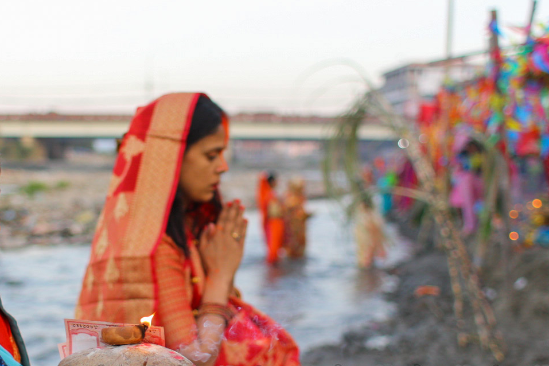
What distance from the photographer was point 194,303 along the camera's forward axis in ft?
7.01

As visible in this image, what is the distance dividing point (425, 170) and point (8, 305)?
5630 mm

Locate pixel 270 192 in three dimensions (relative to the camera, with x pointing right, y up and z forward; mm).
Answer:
(-113, -208, 11895)

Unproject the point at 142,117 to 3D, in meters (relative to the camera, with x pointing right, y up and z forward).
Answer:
(-0.52, 0.25, 2.24)

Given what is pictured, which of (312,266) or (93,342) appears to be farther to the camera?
(312,266)

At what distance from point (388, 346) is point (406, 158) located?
11.0 m

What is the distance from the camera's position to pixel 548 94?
745 centimetres

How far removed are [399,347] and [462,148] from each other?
521 centimetres

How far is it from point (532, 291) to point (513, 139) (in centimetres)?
274

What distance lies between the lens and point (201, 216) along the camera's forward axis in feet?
7.74

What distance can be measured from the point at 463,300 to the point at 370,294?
2.39 meters

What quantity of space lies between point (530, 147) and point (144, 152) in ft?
25.6

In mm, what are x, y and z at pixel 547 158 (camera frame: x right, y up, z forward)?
(3267, 279, 7545)

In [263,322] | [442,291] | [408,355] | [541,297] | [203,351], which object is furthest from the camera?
[442,291]

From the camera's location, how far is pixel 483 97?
27.9ft

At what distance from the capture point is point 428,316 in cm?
692

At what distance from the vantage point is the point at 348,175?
18.7 ft

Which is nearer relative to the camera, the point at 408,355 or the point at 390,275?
the point at 408,355

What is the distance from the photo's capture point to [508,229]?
650 cm

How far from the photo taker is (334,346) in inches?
237

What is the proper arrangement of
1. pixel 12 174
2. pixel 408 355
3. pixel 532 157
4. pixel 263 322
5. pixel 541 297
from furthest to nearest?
1. pixel 12 174
2. pixel 532 157
3. pixel 541 297
4. pixel 408 355
5. pixel 263 322

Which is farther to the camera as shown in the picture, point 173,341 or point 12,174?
point 12,174

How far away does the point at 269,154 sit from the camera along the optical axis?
80.6m
